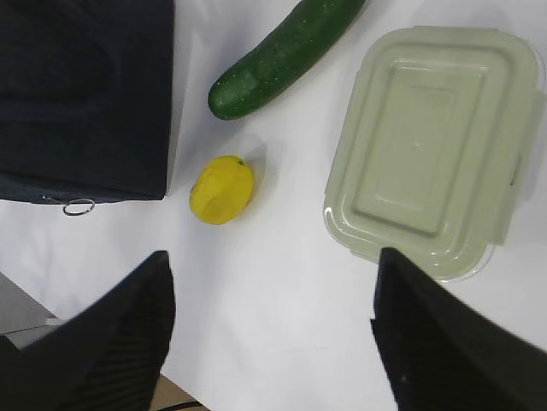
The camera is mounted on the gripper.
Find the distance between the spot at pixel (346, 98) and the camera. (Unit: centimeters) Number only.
34.3
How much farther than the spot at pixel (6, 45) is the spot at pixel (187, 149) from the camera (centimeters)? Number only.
14.6
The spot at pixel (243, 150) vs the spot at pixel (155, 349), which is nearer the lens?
spot at pixel (155, 349)
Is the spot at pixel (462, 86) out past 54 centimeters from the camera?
Nope.
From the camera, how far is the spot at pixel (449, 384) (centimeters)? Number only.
7.4
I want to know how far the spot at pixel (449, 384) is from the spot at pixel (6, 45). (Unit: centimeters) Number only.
33.8
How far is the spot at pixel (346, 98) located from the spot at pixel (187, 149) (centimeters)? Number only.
18.2
